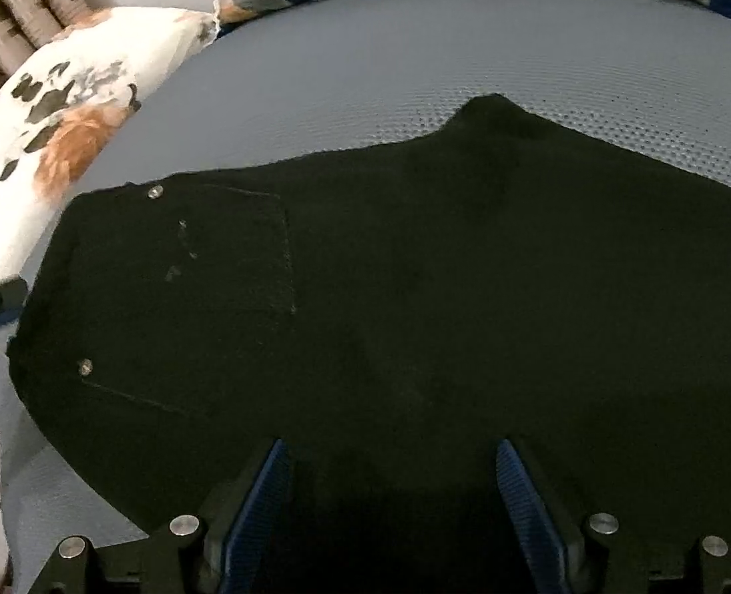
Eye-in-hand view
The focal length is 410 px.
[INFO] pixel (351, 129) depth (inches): 9.5
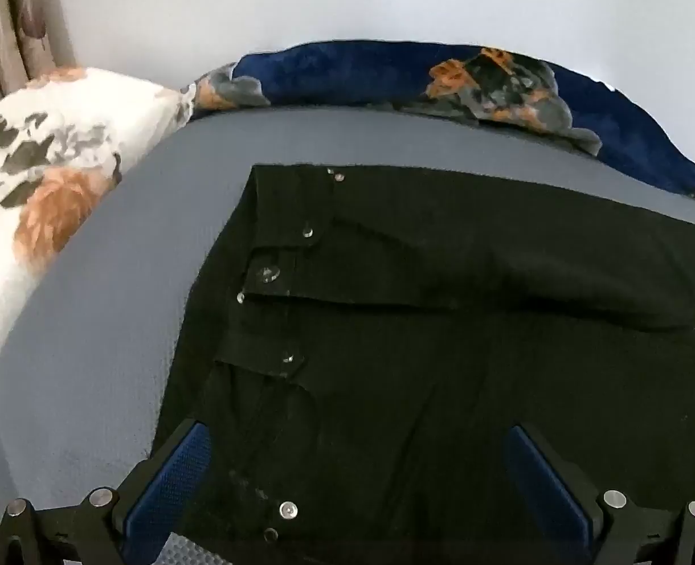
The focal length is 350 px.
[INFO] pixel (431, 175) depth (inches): 15.0
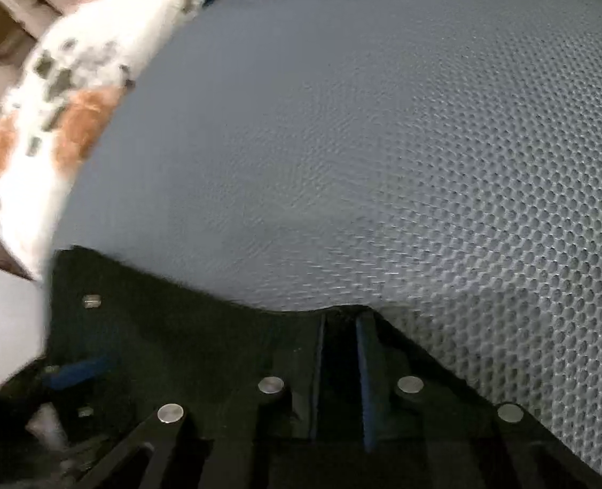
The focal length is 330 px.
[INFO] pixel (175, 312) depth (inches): 7.0
